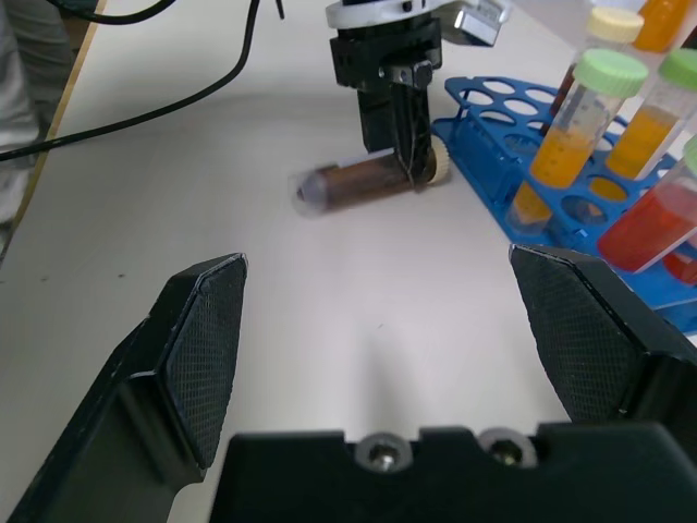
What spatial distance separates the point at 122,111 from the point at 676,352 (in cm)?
36.6

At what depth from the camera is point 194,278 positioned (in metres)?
0.08

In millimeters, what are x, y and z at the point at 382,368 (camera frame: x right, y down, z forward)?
(19, 54, 212)

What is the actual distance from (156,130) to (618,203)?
1.044 feet

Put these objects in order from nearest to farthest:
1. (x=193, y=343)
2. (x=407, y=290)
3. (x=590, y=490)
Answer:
(x=590, y=490) → (x=193, y=343) → (x=407, y=290)

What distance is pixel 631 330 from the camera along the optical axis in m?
0.06

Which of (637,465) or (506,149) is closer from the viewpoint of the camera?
(637,465)

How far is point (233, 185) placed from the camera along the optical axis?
0.941 ft

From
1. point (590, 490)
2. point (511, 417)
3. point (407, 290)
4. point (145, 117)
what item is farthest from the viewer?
point (145, 117)

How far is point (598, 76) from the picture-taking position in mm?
214

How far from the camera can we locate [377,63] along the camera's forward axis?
0.796ft

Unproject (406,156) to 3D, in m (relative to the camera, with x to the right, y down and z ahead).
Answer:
(0.040, -0.067, 0.279)

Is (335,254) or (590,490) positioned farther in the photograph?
(335,254)

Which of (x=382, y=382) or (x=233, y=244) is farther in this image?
(x=233, y=244)

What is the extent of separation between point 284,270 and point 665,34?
694 mm

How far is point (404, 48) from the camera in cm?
23.5

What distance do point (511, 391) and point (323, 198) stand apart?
0.504ft

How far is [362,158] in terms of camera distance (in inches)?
11.12

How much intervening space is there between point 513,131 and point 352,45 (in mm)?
138

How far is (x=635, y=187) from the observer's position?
27.8 cm

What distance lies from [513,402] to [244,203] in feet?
0.64

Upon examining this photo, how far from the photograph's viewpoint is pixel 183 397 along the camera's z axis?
0.07 m

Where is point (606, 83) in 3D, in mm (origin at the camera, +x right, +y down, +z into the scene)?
(132, -89, 214)
